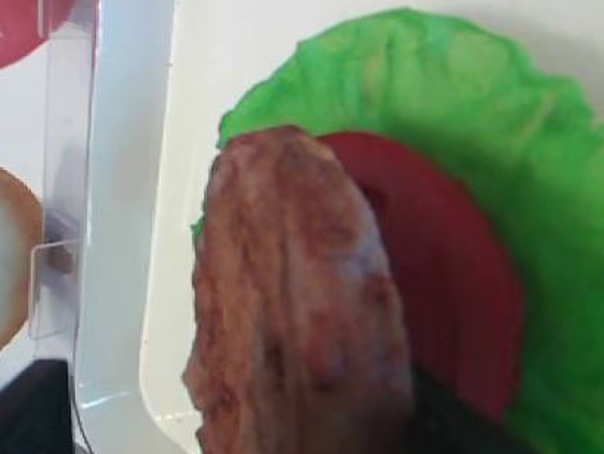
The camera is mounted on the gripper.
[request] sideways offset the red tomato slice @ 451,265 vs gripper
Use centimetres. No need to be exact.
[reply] Right: 4 centimetres
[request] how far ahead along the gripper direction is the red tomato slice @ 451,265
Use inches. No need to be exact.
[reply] Roughly 1 inch
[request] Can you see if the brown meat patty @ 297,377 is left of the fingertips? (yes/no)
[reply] No
